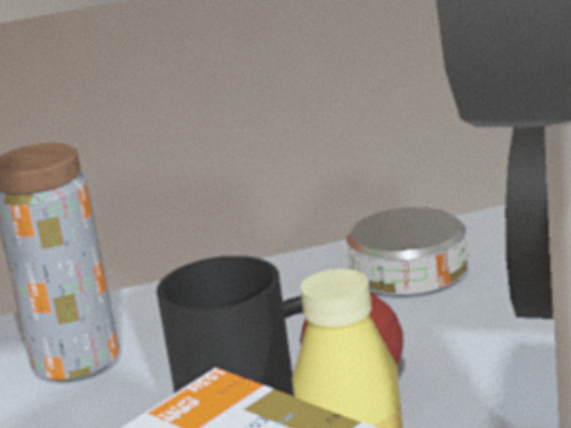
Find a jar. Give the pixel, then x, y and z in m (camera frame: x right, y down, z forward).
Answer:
(54, 260), at (-0.144, 0.029, 0.753)

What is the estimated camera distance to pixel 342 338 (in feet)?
1.753

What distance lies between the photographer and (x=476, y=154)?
2.915m

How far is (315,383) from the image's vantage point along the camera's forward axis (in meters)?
0.540

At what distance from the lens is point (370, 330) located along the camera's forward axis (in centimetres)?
54.1

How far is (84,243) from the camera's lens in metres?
0.762

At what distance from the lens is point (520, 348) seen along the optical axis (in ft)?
2.510

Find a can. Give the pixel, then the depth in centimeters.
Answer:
(408, 250), 83.4 centimeters

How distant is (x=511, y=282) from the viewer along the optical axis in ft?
1.713

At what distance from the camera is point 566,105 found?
0.282 m
